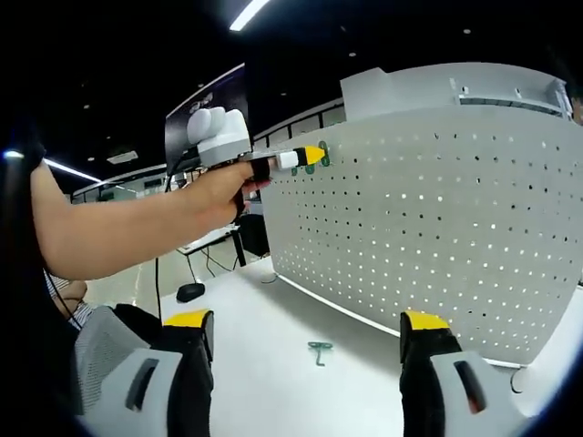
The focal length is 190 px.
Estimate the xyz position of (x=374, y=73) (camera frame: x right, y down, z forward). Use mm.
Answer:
(1081, -2264, 2091)

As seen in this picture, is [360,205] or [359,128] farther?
[360,205]

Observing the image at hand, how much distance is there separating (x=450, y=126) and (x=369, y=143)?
0.404 ft

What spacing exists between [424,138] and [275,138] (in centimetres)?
541.3

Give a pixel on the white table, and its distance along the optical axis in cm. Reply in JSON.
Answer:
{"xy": [265, 383], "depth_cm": 22.4}

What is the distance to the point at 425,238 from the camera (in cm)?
22.2

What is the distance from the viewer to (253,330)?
1.172 feet

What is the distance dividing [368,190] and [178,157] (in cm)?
90.3

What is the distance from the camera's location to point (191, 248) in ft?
2.012

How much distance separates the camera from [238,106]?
566 mm

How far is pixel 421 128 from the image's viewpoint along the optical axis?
18.7cm

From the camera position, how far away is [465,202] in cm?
16.8

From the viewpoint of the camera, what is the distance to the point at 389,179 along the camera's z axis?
0.245 meters

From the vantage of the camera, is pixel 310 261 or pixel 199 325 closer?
pixel 199 325

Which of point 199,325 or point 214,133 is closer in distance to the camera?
point 199,325

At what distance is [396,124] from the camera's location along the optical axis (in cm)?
21.0

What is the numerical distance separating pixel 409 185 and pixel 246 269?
58.7 cm

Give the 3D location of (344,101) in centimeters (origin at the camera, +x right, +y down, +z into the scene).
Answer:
(67.0, -195.9, 259.1)
